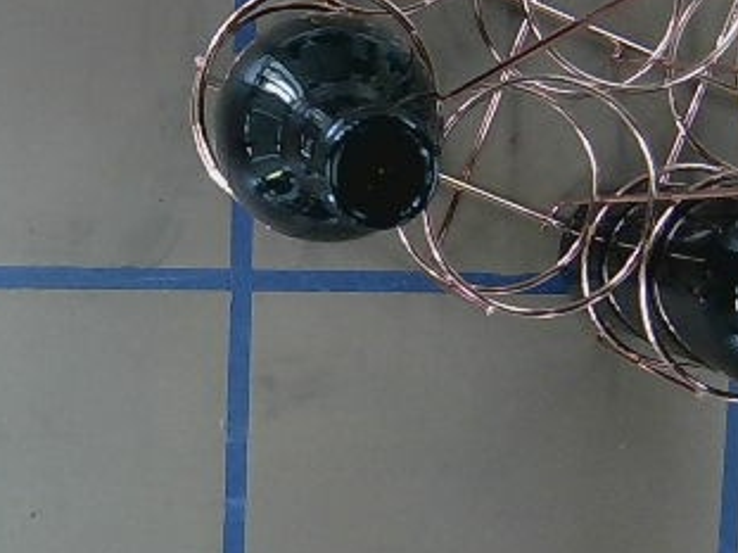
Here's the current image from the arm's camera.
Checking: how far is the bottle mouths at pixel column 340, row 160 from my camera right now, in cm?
I'd estimate 24.4 centimeters.
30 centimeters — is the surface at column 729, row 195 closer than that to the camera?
No.
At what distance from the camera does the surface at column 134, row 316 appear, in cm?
I'd estimate 48.9 centimeters.
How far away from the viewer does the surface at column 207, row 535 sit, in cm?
About 50.7 centimeters.
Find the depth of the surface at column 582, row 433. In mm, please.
533 millimeters, roughly.
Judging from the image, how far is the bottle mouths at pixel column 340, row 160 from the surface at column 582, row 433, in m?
0.323 meters or so.
